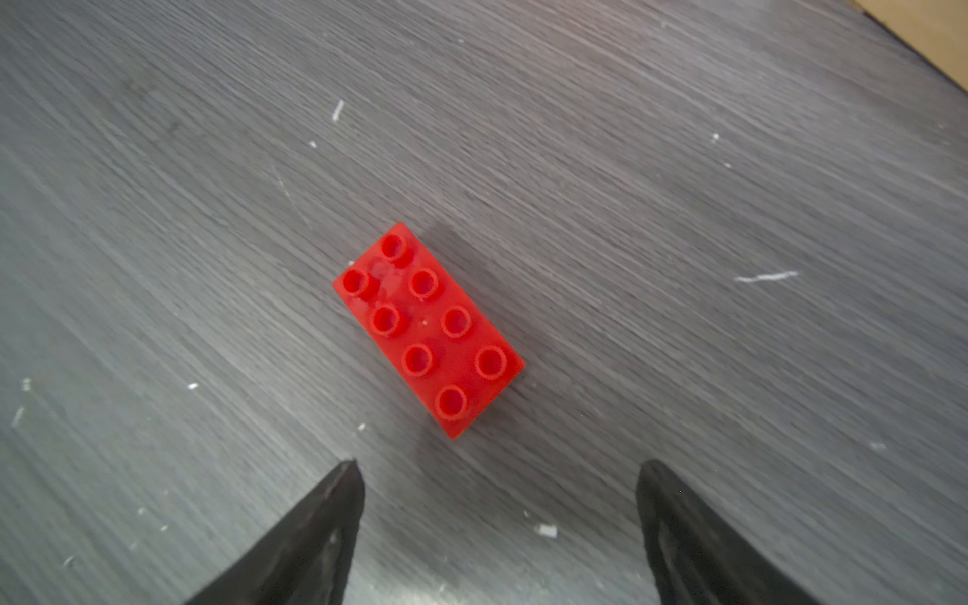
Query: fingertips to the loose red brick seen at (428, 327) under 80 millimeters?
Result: Yep
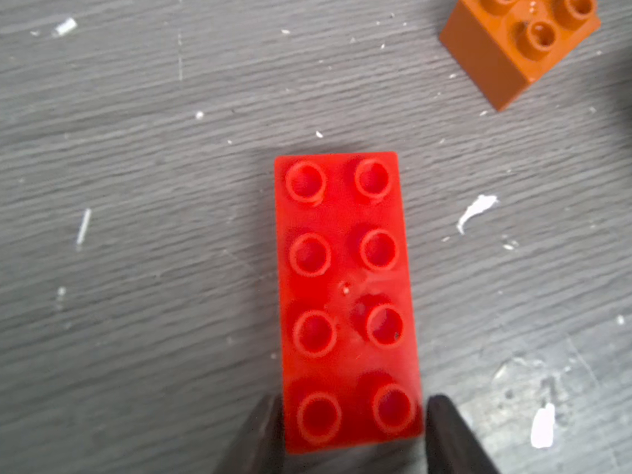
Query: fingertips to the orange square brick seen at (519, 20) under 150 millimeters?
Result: Yep
